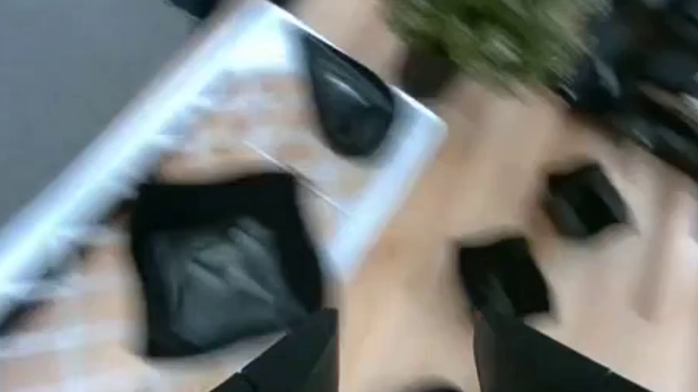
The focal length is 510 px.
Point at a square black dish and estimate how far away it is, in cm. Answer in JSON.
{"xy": [223, 246], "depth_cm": 24.5}
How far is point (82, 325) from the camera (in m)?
0.368
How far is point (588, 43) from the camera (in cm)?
56.6
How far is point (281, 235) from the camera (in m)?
0.254
